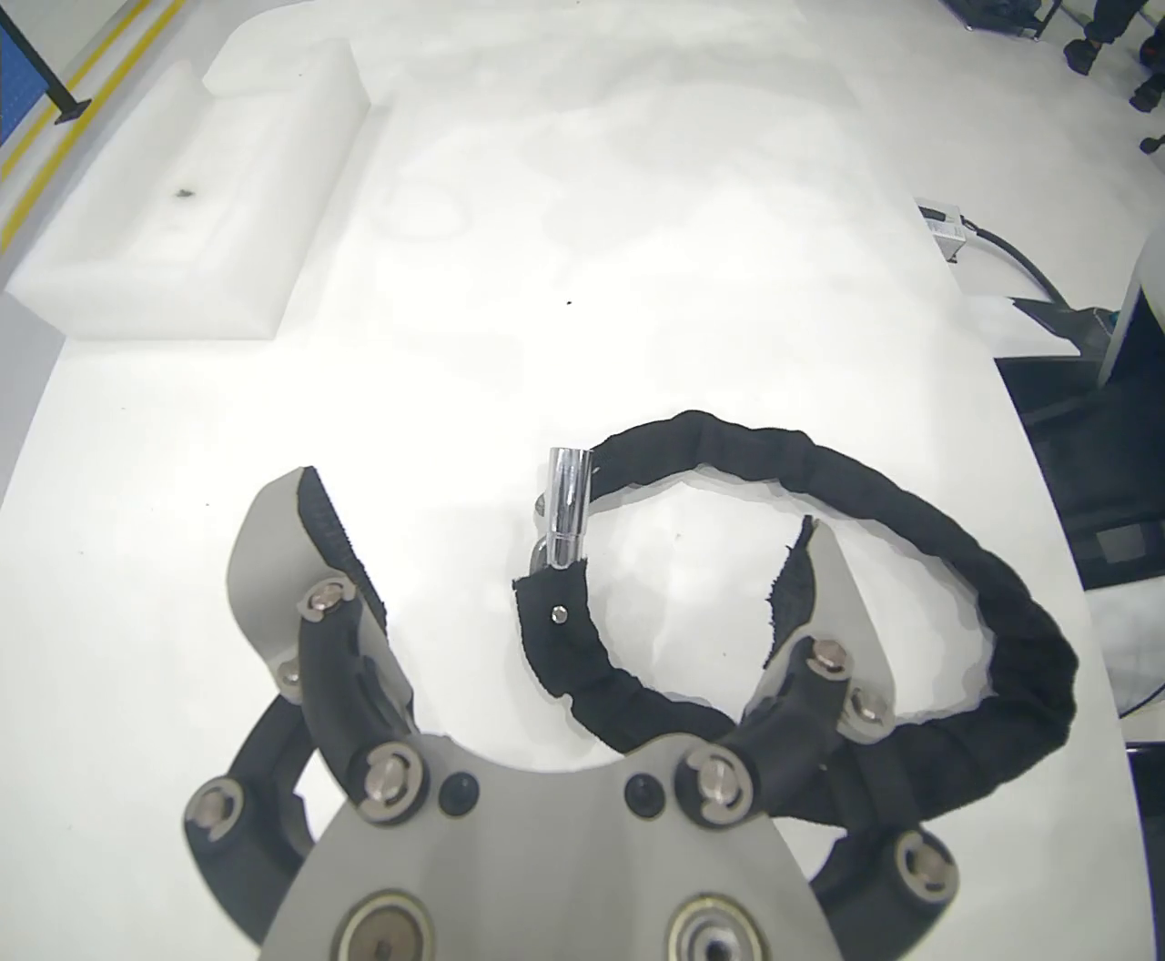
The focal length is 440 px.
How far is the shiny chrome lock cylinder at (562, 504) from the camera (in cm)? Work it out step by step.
Physical span ≈ 4.9 cm
Endpoints: (556, 569), (569, 449)
Span in pixels = √((569 - 556)² + (569 - 449)²) = 121 px
Depth = focal length × physical span / span in pixels = 440 × 4.9 / 121 = 17.8 cm
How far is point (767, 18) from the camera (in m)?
0.377
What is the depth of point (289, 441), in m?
0.237
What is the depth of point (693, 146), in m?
0.313
